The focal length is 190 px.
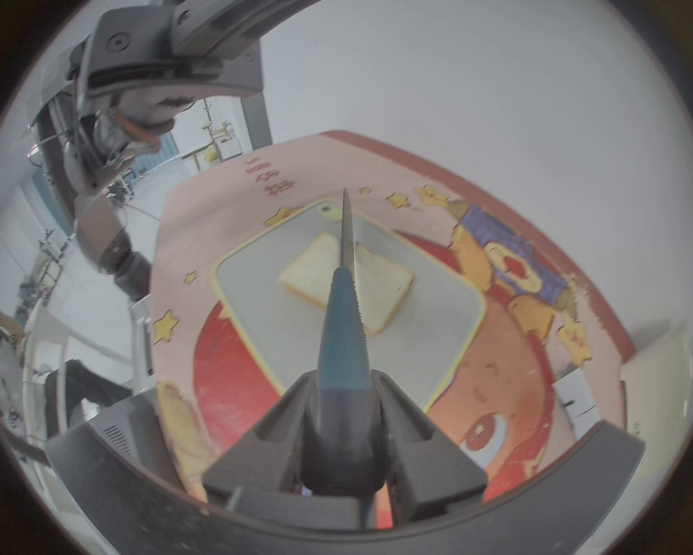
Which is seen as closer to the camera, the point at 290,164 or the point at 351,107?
the point at 290,164

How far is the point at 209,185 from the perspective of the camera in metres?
0.351

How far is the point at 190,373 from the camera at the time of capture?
0.432ft

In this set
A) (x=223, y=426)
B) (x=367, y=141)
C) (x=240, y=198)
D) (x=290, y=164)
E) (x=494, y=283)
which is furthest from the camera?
(x=367, y=141)

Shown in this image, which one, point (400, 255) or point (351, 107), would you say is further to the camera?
point (351, 107)

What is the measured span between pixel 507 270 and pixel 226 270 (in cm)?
35.1

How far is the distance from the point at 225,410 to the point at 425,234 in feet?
0.939

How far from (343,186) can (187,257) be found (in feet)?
0.881

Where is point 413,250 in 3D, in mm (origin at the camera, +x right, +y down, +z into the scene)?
(79, -30, 210)

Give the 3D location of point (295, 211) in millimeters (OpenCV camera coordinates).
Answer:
(-74, -95, 261)

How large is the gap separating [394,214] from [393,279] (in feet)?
0.408

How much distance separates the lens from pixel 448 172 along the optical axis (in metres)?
0.353

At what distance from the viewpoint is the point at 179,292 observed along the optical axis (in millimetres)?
183

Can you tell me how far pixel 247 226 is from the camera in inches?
9.72

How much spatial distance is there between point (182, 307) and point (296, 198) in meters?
0.225

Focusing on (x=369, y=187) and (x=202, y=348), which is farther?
(x=369, y=187)

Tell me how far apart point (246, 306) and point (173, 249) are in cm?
19.6

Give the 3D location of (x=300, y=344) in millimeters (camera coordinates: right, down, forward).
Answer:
(-38, 57, 150)

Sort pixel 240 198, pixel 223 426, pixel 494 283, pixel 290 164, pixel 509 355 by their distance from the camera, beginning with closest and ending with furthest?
pixel 223 426
pixel 509 355
pixel 494 283
pixel 240 198
pixel 290 164

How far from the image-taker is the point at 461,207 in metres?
0.273

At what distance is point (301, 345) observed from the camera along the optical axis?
15.0 centimetres

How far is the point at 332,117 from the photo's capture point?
57.0 centimetres

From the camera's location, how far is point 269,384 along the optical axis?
0.132 m
